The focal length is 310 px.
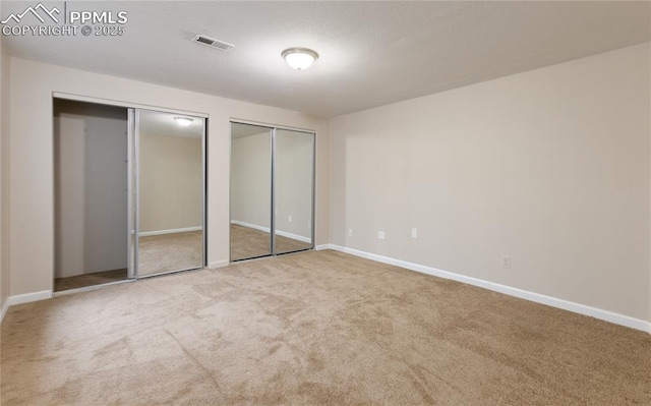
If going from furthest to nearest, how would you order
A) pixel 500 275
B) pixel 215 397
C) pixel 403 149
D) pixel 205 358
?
pixel 403 149 > pixel 500 275 > pixel 205 358 > pixel 215 397

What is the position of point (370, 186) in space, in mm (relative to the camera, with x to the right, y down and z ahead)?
(750, -270, 5141)

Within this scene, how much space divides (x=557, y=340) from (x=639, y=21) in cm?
252

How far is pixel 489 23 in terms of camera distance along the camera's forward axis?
2.40 m

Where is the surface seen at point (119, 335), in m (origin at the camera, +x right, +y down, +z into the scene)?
(-1.67, 1.07, 2.51)

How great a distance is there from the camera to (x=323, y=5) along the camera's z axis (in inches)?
85.4

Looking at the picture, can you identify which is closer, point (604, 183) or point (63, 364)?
point (63, 364)

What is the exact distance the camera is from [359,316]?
2883 mm

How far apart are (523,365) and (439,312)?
2.95 feet

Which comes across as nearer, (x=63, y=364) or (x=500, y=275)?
(x=63, y=364)

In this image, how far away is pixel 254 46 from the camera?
9.19 ft

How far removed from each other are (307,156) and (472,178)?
9.45 feet

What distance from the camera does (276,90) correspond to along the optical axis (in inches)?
161

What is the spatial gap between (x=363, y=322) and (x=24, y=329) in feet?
9.39

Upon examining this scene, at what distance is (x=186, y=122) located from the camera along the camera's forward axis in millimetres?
4297

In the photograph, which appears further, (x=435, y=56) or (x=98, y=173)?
(x=98, y=173)

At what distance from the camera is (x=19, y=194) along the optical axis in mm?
3133

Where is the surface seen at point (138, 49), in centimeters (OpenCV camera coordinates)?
(-174, -143, 288)

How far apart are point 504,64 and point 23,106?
489 centimetres

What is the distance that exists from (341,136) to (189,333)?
4114 mm

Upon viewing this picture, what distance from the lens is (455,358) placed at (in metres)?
2.21

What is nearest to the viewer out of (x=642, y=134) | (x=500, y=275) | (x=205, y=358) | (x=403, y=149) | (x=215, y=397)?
(x=215, y=397)

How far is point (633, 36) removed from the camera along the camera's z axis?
100 inches
